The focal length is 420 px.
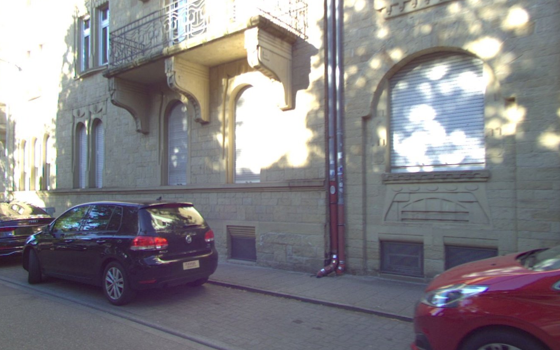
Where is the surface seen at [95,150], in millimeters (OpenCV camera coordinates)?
(-5787, -750, 12631)

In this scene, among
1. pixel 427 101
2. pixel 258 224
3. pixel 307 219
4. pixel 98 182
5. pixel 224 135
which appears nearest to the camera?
pixel 427 101

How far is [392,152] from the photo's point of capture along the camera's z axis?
7.73m

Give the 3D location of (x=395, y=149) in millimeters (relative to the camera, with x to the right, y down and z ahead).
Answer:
(2001, -436, 7688)

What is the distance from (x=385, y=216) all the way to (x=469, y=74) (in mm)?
2571

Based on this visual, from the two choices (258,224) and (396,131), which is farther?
(258,224)

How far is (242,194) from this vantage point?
8881 millimetres

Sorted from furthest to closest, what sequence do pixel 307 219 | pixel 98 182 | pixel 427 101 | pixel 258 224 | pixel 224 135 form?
1. pixel 98 182
2. pixel 224 135
3. pixel 258 224
4. pixel 307 219
5. pixel 427 101

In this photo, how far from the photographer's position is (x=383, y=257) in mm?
7579

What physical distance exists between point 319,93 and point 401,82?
55.5 inches

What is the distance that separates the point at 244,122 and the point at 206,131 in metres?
0.96

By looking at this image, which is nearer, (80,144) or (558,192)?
(558,192)

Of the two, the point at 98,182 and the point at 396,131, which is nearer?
the point at 396,131

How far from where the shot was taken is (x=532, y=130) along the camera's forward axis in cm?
631

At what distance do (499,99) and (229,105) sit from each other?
511 cm

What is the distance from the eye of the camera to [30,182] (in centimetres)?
1569

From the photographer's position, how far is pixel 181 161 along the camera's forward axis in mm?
10353

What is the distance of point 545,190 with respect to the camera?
20.4 ft

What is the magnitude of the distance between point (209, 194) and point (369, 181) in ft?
11.9

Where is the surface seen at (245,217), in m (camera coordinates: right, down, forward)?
(-0.74, 0.88, 8.80)

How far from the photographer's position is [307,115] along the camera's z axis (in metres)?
8.05

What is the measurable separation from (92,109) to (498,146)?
10.8 m

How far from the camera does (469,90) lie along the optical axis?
7.10 meters
